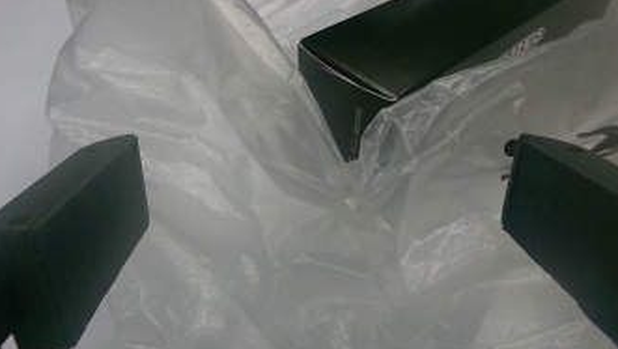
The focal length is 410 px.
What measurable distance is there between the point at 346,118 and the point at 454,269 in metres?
0.06

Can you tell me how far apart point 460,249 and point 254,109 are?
78 millimetres

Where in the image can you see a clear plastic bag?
[256,217]

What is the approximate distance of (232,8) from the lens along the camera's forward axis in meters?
0.11

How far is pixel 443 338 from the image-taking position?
0.386 ft

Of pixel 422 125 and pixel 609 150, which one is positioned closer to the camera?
pixel 422 125

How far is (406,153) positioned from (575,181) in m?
0.03

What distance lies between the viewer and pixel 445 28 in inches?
6.06

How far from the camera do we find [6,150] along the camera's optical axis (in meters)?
0.19

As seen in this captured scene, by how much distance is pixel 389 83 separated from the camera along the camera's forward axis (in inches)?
5.23

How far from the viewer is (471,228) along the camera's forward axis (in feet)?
0.44

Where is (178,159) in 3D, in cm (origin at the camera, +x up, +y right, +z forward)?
(0.5, -4.2, 12.9)

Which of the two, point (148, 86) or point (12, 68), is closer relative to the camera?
point (148, 86)

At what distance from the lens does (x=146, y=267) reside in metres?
0.13

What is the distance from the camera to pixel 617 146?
12.6cm

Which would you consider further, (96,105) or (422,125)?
(96,105)

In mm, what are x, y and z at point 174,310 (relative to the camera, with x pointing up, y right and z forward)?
(-42, -41, 124)

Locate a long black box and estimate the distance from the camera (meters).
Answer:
[462, 21], 0.158 meters

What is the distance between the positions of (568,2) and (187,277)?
0.19 meters
